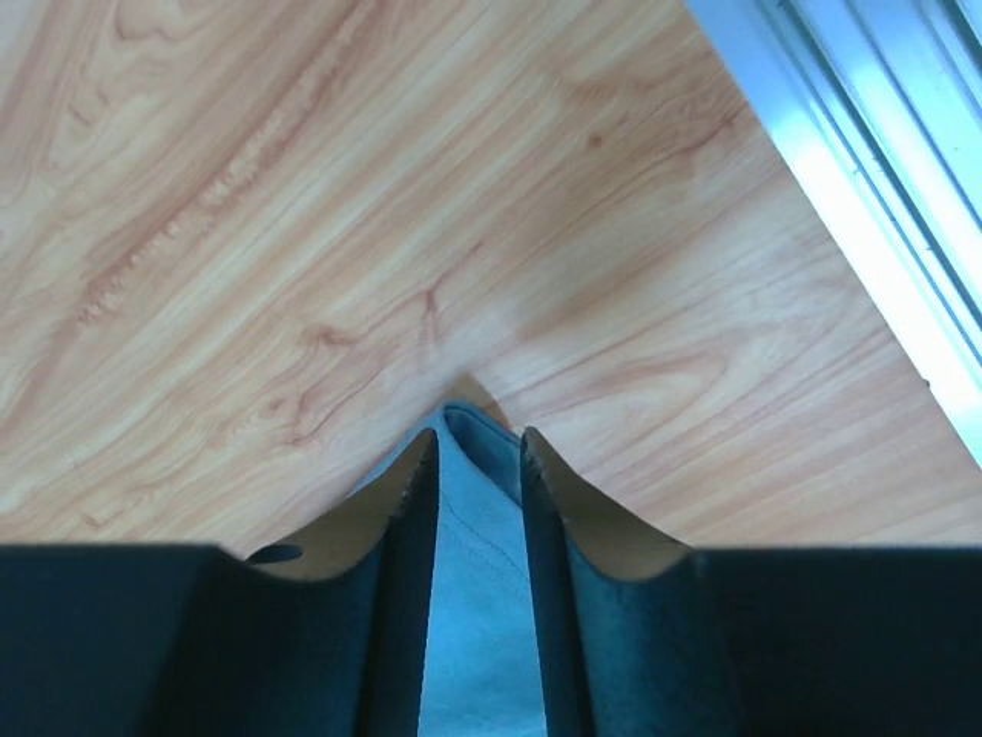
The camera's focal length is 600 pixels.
From the end effector fingertips to the cloth @ 482,684 it is 12.6 cm.
